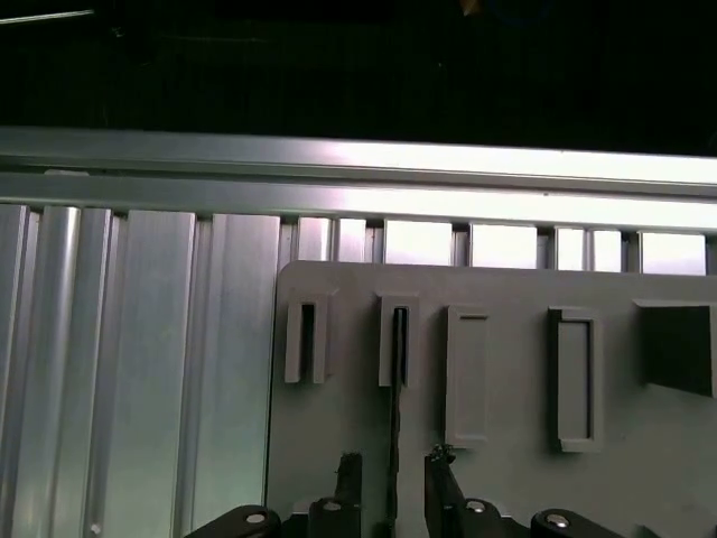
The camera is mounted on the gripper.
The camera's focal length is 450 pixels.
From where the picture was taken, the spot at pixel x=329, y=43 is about 94 cm away.
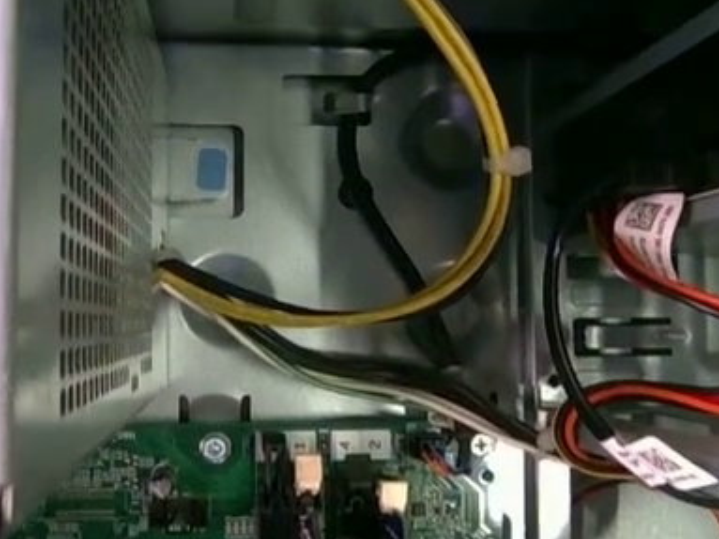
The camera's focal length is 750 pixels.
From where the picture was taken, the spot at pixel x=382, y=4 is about 19 cm away.
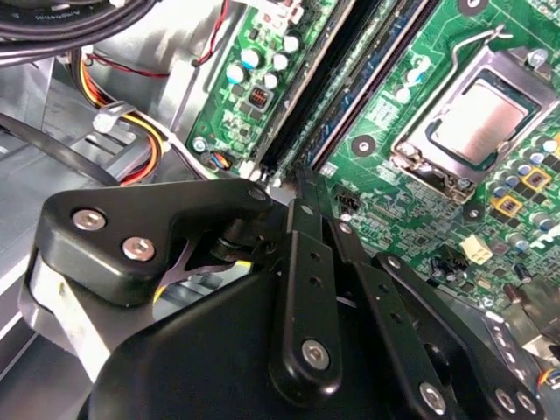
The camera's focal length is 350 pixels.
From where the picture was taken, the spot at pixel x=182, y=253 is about 10 cm away.
